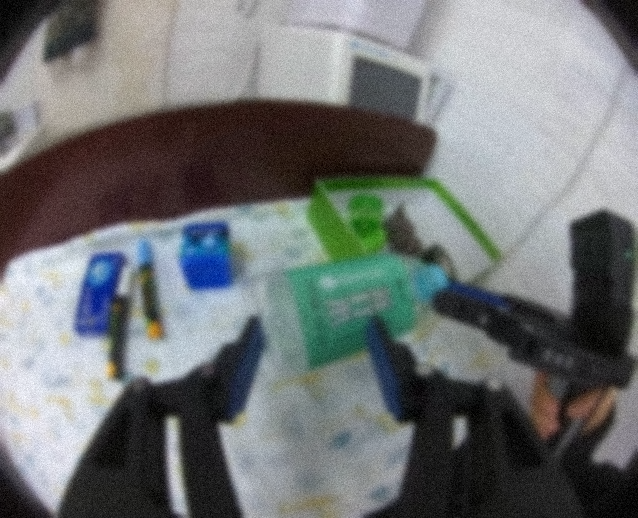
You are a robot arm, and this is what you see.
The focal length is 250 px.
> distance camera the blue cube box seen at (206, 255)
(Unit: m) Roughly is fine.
Roughly 0.22 meters.
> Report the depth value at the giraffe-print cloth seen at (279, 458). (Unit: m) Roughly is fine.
Maybe 0.16 meters.
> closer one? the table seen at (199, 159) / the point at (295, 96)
Pretty sure it's the table seen at (199, 159).
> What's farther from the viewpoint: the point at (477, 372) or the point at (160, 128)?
The point at (477, 372) is further away.
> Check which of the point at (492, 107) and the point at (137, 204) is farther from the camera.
That would be the point at (492, 107).
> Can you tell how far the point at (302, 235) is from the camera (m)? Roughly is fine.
Depth: 0.34 meters.
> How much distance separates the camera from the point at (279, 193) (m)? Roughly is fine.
It's about 0.33 meters away.
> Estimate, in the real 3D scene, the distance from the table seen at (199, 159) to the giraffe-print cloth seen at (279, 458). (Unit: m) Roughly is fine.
Close to 0.32 meters.
